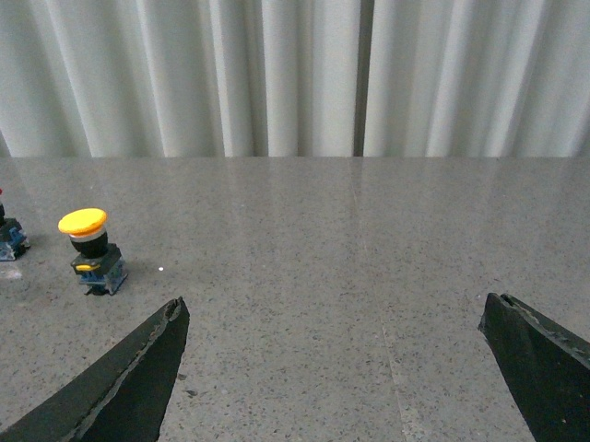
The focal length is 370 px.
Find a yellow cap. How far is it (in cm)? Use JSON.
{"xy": [85, 221], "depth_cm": 31.4}
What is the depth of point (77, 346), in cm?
29.2
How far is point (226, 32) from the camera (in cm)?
59.2
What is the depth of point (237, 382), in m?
0.263
